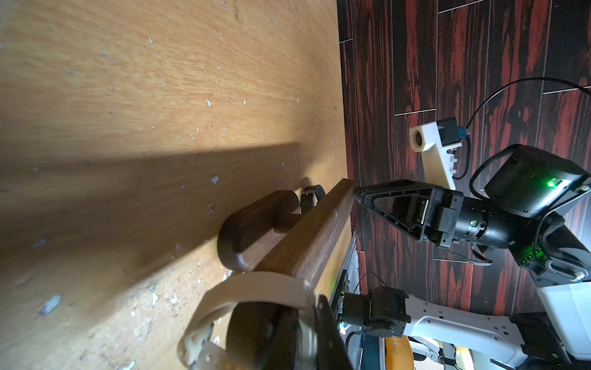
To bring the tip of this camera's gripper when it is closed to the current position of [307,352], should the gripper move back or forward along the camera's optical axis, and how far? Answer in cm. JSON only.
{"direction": "back", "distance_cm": 3.3}

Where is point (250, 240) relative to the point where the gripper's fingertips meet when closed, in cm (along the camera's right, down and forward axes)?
(-4.6, -0.6, 8.9)

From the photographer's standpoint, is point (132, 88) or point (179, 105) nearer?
point (132, 88)

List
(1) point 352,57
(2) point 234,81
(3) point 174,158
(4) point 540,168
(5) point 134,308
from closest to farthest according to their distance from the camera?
(5) point 134,308
(3) point 174,158
(2) point 234,81
(4) point 540,168
(1) point 352,57

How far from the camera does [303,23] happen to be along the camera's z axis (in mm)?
359

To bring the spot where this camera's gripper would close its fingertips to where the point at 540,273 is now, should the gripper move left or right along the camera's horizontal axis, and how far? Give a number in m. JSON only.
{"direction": "right", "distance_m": 0.281}

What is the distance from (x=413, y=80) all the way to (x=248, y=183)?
24.06 inches

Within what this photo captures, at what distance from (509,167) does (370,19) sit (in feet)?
1.863

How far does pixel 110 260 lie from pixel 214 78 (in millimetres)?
139

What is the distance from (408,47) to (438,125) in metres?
0.472

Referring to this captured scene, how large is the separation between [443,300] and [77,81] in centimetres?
94.9

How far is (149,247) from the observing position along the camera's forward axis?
4.85 inches

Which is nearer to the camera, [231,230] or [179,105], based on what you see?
[179,105]

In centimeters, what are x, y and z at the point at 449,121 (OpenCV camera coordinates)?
(17.6, -7.4, 24.8)

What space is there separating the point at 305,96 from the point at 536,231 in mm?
348

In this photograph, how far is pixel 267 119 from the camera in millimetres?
244

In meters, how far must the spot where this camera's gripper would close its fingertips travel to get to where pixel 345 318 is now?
0.443

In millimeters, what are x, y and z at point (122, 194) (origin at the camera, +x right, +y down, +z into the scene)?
(-97, 3, 111)

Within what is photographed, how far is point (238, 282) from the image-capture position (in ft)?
0.293

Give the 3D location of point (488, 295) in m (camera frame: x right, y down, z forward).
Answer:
(0.594, 0.324, 0.662)

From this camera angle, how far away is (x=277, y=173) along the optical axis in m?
0.265

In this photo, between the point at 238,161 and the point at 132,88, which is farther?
the point at 238,161

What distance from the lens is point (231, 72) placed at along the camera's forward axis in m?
0.191

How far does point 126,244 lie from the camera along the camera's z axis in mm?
113

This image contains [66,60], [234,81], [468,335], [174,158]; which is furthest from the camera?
[468,335]

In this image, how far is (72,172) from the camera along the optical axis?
9.4 cm

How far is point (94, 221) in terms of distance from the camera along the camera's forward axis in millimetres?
100
